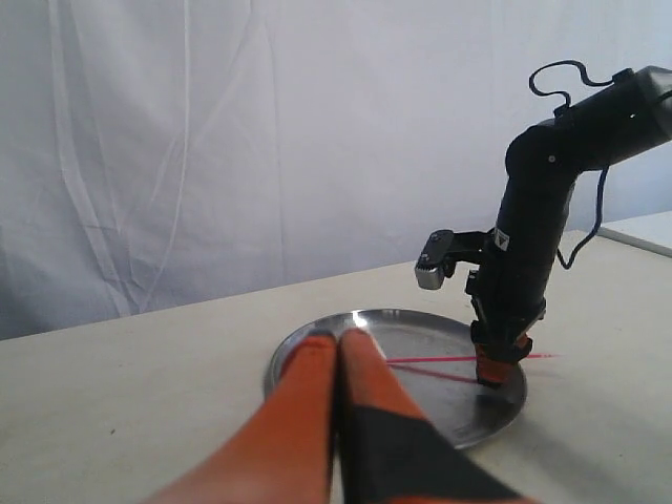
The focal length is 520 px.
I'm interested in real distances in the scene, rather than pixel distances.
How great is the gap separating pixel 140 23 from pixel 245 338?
1.437 feet

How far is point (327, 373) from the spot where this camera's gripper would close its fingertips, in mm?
27

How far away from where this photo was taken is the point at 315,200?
88.2 centimetres

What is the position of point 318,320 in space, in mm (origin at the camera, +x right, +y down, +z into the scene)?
(-20, 113, 631)

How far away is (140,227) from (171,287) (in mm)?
110

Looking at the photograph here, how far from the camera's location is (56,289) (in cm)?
74.5

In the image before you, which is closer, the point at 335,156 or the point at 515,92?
the point at 335,156

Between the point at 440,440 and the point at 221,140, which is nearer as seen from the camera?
the point at 440,440

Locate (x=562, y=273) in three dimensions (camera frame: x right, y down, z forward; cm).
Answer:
(36.4, 7.2, 83.4)

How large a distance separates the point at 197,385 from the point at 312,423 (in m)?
0.489

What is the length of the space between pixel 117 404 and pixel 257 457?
49.5cm

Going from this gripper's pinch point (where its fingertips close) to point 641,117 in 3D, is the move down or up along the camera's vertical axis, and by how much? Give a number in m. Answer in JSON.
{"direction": "up", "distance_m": 0.111}

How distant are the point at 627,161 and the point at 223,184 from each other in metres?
0.895

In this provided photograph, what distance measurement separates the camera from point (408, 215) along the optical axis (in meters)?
0.972

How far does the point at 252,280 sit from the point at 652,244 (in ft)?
2.360

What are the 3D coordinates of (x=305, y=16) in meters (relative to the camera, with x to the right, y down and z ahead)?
(-0.045, -0.320, 0.784)

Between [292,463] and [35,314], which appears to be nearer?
[292,463]

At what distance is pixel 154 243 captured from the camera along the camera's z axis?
0.788 meters

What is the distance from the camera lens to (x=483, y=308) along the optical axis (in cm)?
48.6

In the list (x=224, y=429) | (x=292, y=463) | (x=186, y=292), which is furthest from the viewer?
(x=186, y=292)

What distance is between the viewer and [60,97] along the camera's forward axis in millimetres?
681

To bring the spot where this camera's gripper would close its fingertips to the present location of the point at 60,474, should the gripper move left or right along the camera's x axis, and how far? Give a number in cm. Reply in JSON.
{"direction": "left", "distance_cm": 22.0}

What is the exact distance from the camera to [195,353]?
590 millimetres

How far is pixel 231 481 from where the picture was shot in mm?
62

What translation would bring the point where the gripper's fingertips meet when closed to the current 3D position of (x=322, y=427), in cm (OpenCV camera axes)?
(-0.3, -0.2, -4.3)

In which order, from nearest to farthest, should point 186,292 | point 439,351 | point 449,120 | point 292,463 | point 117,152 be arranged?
point 292,463 < point 439,351 < point 117,152 < point 186,292 < point 449,120

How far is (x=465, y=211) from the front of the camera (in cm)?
102.1
